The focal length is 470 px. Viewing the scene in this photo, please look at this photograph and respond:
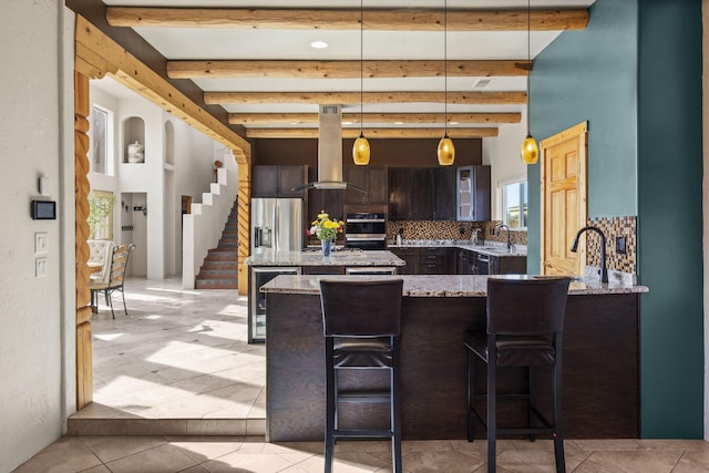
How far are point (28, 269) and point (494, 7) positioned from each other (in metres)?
3.73

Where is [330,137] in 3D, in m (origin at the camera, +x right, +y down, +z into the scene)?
(-0.33, -1.36, 6.54)

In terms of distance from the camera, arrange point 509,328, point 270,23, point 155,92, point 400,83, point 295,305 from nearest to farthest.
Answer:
point 509,328 → point 295,305 → point 270,23 → point 155,92 → point 400,83

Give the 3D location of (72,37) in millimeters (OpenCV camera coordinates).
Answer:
(-1859, -1315, 3131)

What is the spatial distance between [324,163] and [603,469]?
486 centimetres

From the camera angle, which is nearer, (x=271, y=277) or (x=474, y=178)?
(x=271, y=277)

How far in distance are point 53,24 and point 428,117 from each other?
5.42m

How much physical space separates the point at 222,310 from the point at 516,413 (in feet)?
15.9

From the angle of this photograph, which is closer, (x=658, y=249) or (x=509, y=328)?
(x=509, y=328)

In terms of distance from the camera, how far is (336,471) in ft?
8.70

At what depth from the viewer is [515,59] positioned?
4.92 meters

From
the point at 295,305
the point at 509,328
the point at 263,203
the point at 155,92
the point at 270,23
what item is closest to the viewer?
the point at 509,328

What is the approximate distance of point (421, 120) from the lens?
742cm

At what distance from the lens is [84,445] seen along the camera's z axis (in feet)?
9.64

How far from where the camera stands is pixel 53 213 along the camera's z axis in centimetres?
291

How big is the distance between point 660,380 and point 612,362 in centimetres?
34

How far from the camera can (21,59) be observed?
2672 mm

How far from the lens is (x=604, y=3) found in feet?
11.3

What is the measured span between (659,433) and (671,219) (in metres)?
1.38

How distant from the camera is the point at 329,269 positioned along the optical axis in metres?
4.88

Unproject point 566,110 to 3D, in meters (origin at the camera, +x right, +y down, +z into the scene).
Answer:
(1.80, -1.07, 4.03)

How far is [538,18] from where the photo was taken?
3.65 meters

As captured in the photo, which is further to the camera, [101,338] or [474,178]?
[474,178]
